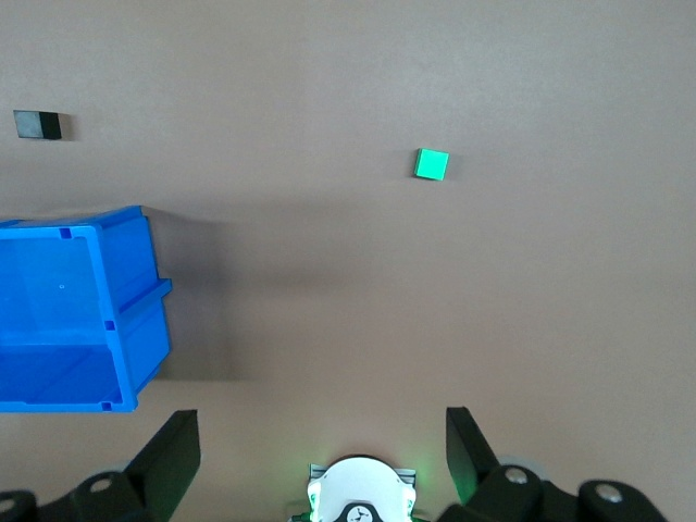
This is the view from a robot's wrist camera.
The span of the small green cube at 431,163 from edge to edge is 3.8 centimeters.
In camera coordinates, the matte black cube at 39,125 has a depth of 55.6 centimeters.
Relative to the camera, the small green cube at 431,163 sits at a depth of 54.9 centimeters.
